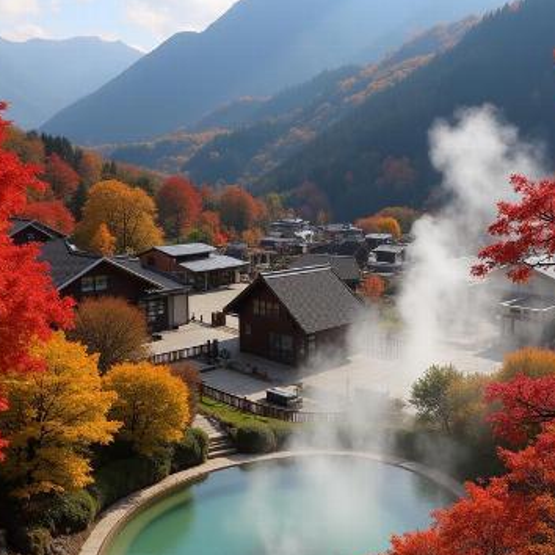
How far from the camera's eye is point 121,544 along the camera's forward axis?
18715 millimetres

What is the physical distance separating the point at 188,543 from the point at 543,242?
14931mm

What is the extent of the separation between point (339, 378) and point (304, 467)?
9.04 meters

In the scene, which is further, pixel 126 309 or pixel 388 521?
pixel 126 309

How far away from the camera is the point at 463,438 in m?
22.9

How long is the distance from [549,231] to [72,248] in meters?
32.6

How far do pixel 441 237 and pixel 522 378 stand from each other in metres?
51.0

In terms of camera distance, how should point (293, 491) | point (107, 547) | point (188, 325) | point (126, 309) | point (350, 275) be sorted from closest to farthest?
point (107, 547) < point (293, 491) < point (126, 309) < point (188, 325) < point (350, 275)

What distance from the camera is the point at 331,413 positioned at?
91.6ft

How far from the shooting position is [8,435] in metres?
17.0

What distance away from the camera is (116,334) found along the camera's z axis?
87.7ft

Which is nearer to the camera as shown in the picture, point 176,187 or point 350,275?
point 350,275

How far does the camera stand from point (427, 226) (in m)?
65.1

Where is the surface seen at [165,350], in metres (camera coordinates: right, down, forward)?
(-6.35, 4.19, 36.18)

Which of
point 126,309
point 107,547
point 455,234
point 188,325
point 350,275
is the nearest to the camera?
point 107,547

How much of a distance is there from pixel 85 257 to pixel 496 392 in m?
28.9

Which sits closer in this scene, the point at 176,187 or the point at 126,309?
the point at 126,309

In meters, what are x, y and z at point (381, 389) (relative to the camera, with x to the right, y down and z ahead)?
(5.08, 5.47, 30.48)

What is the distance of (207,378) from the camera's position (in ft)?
107

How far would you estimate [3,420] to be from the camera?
17.1m

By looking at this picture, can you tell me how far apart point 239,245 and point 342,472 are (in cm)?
5090

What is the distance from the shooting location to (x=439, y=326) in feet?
136

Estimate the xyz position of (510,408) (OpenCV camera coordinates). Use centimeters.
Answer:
(358, 202, 956)
